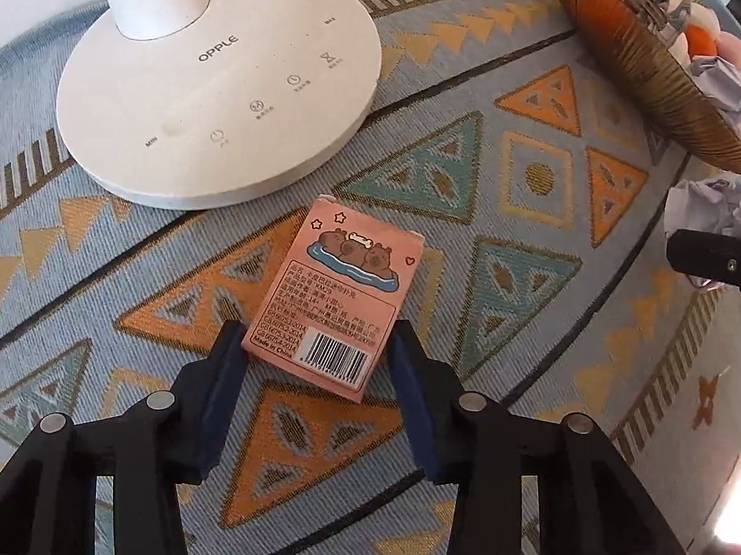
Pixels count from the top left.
What does the pink card box measure across? [centimeters] A rough figure will do. Answer in JSON.
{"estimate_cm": 4}

Report the longest visible dimension of the pink card box. [centimeters] A rough figure will do. Answer in JSON.
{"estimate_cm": 6}

Can you measure the pink card box at pixel [328, 302] to the patterned cloth at pixel [441, 528]? [centimeters] A rough figure will do. Answer in JSON.
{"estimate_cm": 10}

